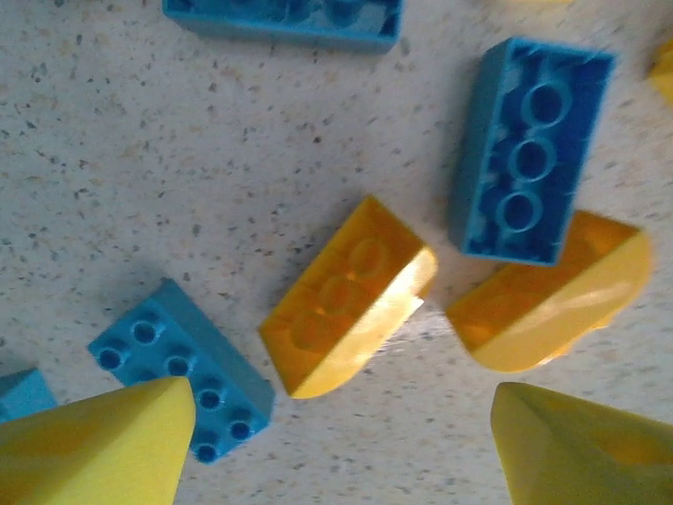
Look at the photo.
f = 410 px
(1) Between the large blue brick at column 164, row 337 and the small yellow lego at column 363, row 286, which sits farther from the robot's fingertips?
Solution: the large blue brick
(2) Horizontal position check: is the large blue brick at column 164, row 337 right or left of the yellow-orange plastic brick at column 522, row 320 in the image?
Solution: left
